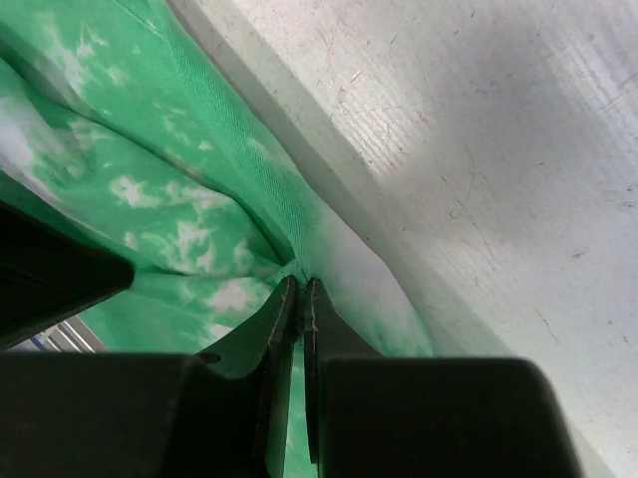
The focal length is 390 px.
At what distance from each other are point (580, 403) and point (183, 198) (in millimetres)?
203

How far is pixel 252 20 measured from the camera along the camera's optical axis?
0.15 m

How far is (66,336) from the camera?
1.060ft

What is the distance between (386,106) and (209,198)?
0.09 metres

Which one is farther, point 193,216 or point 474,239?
point 193,216

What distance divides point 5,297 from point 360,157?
0.501ft

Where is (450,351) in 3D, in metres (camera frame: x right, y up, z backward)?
(0.062, -0.051, -0.186)

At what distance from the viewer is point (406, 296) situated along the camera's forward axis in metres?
0.18

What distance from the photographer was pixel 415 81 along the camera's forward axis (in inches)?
5.55

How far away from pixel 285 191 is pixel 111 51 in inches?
4.14

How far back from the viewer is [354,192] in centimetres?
16.9

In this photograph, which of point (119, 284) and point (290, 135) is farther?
point (119, 284)

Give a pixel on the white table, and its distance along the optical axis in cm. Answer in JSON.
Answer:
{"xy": [478, 149], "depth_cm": 14.2}

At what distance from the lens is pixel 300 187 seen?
6.47 inches

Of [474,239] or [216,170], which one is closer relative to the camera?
[474,239]

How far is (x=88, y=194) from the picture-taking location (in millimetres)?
194

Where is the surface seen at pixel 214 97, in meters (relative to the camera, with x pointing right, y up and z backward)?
(-0.043, 0.062, -0.162)

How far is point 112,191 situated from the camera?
19.2 cm

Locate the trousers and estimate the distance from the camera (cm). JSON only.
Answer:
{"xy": [150, 179], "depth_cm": 18.8}
